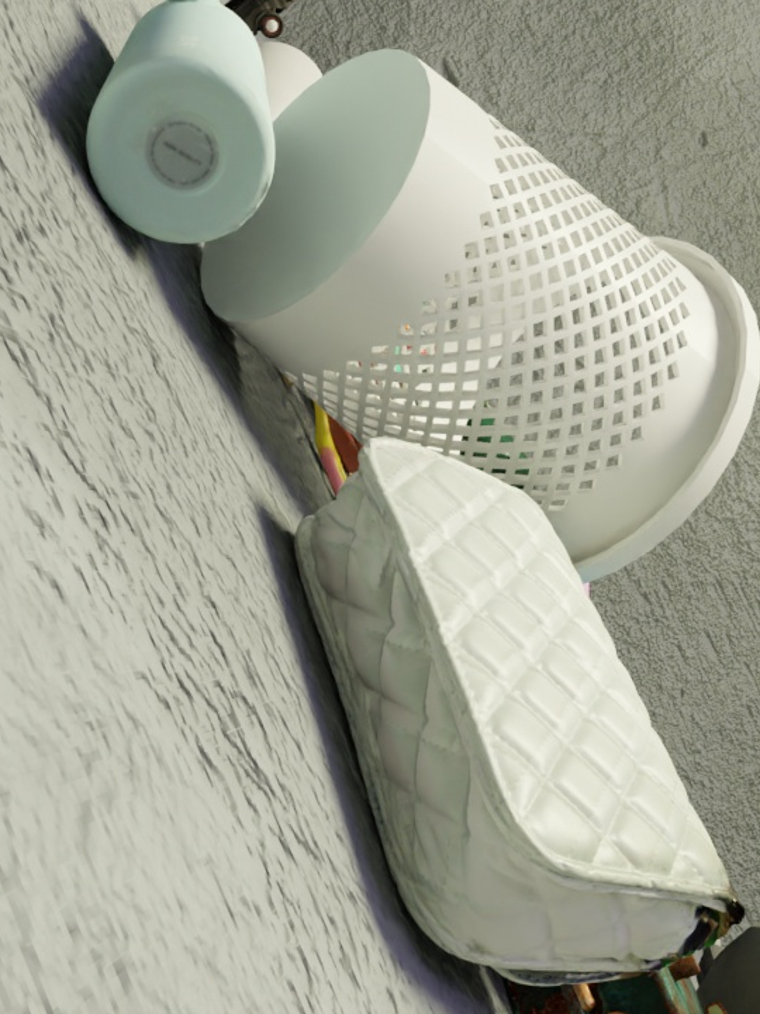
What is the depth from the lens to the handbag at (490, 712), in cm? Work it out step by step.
Edge pixels: (373, 439), (638, 974)
Actual size parallel to the image plane ≈ 22.1 cm
Size in pixels = √((638 − 373)² + (974 − 439)²) = 597 px
Focal length ≈ 1290 px
Depth = focal length × actual size ÷ size in pixels = 1290 × 22.1 ÷ 597 = 47.8 cm
